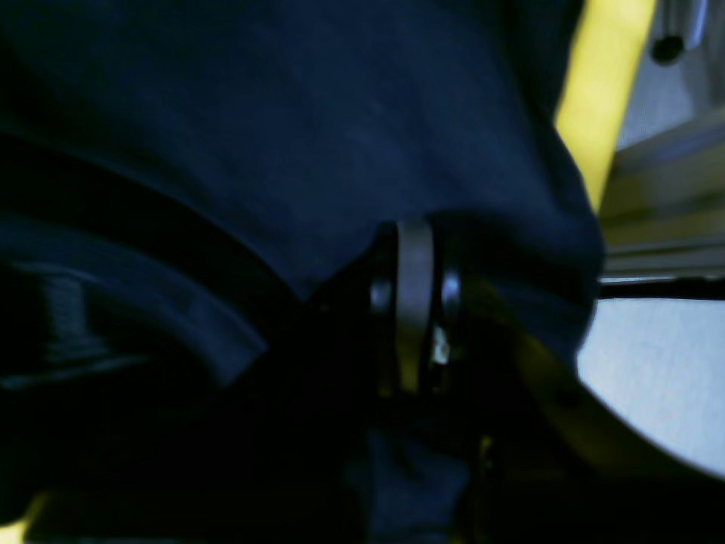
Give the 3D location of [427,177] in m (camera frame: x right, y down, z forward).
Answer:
(0.020, -0.029, 0.125)

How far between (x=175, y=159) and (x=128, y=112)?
17 millimetres

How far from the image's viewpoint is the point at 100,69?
12.1cm

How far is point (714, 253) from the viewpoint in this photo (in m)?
0.158

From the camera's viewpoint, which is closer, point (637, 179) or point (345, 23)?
point (345, 23)

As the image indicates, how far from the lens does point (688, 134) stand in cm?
16.5

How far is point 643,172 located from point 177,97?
0.196 m

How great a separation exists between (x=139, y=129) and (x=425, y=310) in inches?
3.74

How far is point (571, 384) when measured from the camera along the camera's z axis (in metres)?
0.064

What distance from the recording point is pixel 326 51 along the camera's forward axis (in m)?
0.125

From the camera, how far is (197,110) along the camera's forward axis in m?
0.124

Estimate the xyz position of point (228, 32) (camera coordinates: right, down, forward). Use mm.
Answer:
(-38, -69, 124)

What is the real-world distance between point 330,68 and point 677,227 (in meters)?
0.158

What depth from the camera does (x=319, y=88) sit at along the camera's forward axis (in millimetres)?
126

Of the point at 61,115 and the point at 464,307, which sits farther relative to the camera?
the point at 61,115

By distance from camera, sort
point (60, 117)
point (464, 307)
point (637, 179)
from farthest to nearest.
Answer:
point (637, 179) → point (60, 117) → point (464, 307)

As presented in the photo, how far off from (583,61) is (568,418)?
0.162 meters

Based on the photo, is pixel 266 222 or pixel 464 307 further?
pixel 266 222

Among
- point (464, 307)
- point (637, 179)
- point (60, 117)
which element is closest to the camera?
point (464, 307)

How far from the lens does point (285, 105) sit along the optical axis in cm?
12.5

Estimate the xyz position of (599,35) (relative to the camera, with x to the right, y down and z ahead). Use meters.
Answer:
(0.099, -0.099, 0.161)

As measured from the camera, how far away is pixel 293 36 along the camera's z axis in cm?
12.5

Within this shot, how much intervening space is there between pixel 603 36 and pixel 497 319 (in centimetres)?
15.4
